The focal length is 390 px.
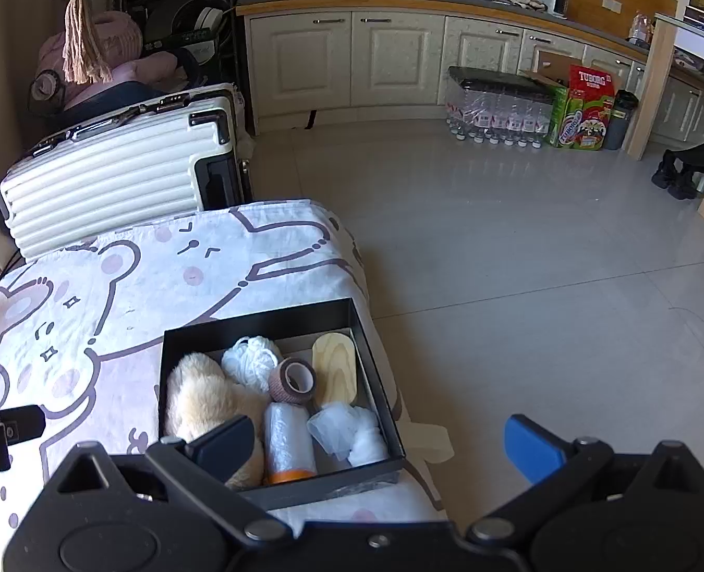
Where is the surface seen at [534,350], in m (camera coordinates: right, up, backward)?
(0.322, -0.110, -0.625)

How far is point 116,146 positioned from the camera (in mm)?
509

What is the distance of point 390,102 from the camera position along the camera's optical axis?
1.325m

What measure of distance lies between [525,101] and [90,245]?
131.6 cm

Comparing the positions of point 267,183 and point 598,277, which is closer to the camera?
point 598,277

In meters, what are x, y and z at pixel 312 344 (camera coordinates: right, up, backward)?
(-0.040, -0.059, -0.392)

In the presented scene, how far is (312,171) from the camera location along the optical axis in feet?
3.549

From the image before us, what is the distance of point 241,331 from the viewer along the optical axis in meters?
0.375

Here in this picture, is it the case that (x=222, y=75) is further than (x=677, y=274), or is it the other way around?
(x=222, y=75)

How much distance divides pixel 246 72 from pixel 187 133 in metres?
0.839

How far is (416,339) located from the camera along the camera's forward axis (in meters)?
0.646

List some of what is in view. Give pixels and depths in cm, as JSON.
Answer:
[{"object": "black open box", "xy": [254, 324], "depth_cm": 37.6}, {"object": "plastic-wrapped roll", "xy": [288, 443], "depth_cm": 29.1}, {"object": "bear-print cloth", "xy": [87, 299], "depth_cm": 47.2}, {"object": "brown tape roll", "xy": [293, 380], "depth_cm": 34.6}, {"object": "beige plush toy", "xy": [196, 398], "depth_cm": 29.3}, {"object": "white yarn ball", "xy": [250, 361], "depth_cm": 35.5}]

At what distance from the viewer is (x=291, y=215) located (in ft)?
1.987

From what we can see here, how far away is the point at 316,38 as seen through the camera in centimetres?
113.0

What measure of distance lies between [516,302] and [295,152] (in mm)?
828

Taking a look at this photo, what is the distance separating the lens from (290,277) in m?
0.498

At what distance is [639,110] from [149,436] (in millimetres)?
1903

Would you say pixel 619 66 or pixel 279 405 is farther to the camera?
pixel 619 66
